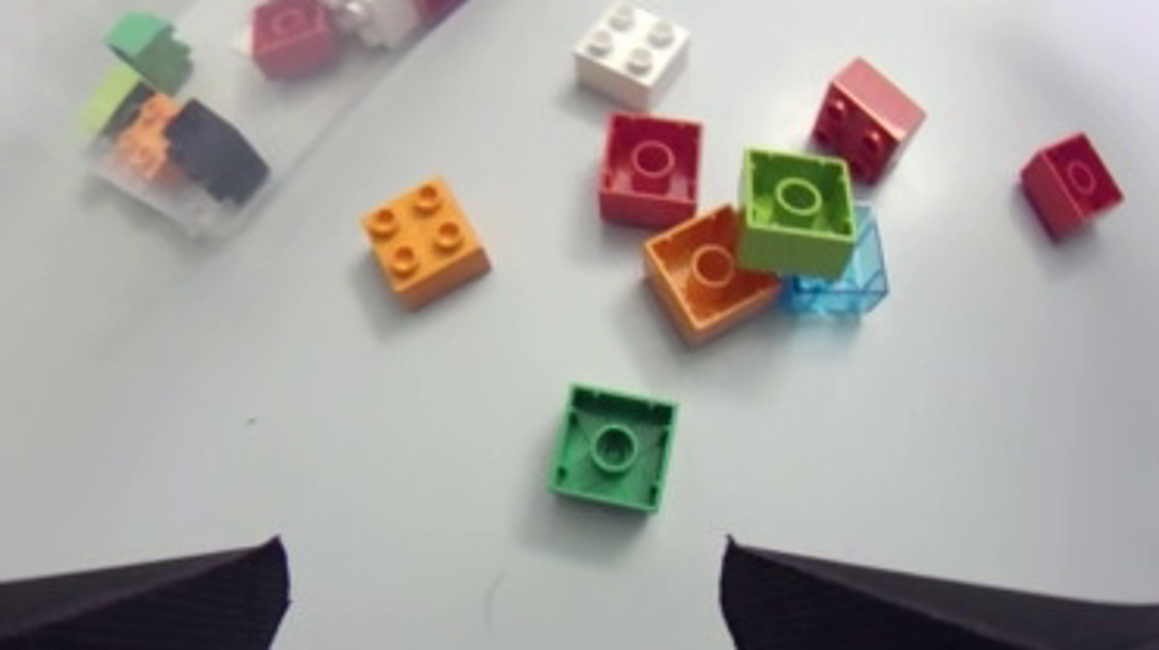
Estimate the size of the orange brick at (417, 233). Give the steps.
True span ≈ 3.6 cm
Opposite edges: (397, 197), (449, 290)
Apparent span = √((449 - 397)² + (290 - 197)²) = 107 px
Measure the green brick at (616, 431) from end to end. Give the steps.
True span ≈ 3.2 cm
Opposite edges: (602, 501), (624, 393)
Apparent span = √((624 - 602)² + (501 - 393)²) = 110 px
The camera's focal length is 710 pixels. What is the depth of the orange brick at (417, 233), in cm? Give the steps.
Distance = focal length · true span / apparent span = 710 · 3.6 / 107 = 23.9 cm
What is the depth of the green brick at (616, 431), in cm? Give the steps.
Distance = focal length · true span / apparent span = 710 · 3.2 / 110 = 20.7 cm
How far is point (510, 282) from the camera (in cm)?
23.5
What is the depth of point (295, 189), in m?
0.259
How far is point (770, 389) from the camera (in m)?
0.214
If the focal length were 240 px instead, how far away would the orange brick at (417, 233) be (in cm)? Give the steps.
Distance = focal length · true span / apparent span = 240 · 3.6 / 107 = 8.1 cm
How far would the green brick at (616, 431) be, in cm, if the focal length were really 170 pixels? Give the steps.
Distance = focal length · true span / apparent span = 170 · 3.2 / 110 = 4.9 cm
